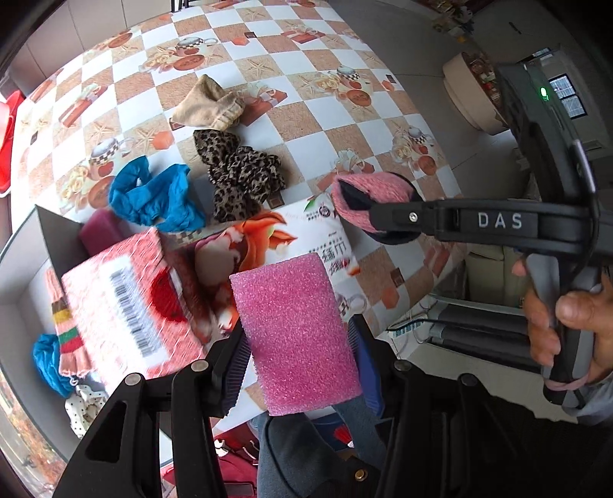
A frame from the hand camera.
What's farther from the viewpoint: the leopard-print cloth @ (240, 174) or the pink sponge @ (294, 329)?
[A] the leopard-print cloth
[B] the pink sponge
A
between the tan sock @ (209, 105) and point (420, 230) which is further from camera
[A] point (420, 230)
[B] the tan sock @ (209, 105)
B
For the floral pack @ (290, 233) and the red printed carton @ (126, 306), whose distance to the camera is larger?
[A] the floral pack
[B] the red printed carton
A
